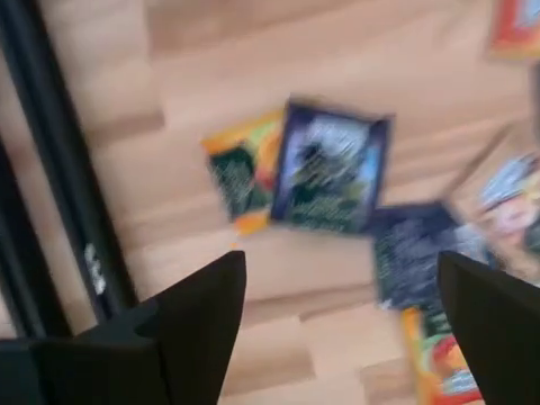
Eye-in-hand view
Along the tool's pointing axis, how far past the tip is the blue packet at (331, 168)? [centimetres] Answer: 12.1
